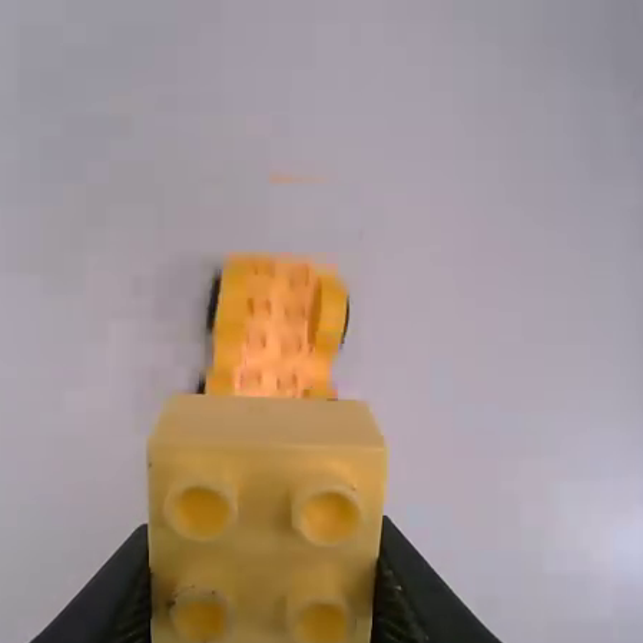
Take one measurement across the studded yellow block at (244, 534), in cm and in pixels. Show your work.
Physical size ≈ 3.3 cm
Endpoints: (149, 530), (379, 540)
Size in pixels = √((379 − 149)² + (540 − 530)²) = 230 px
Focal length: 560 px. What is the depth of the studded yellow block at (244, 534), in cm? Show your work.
Distance from the camera = focal length × physical size ÷ size in pixels = 560 × 3.3 ÷ 230 = 8.0 cm
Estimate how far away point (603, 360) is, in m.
0.298
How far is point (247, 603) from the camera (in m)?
0.081
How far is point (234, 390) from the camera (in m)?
0.241
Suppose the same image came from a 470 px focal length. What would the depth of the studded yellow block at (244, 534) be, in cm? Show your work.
Distance from the camera = focal length × physical size ÷ size in pixels = 470 × 3.3 ÷ 230 = 6.7 cm
